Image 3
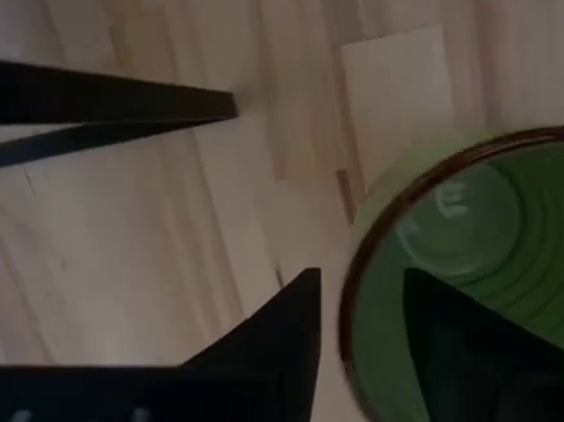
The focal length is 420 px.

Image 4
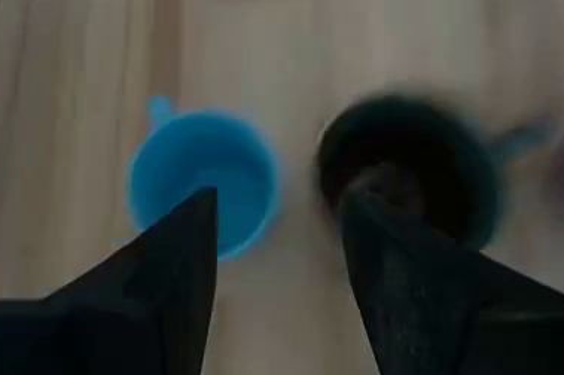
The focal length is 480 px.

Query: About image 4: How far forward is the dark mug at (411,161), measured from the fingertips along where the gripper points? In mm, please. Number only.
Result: 200
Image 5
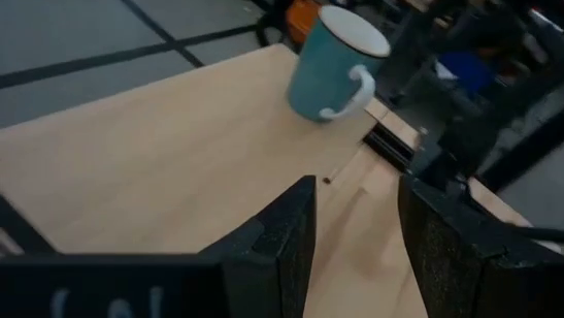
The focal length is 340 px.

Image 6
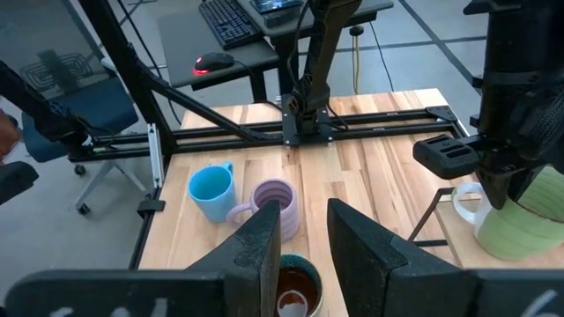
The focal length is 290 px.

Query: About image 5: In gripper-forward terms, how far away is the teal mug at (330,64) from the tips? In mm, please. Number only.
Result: 282
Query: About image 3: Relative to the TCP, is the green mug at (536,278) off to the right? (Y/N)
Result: Y.
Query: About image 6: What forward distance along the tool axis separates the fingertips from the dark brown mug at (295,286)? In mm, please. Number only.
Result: 273
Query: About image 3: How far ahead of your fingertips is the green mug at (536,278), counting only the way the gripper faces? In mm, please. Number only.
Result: 28
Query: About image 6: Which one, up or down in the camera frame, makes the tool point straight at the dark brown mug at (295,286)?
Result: down
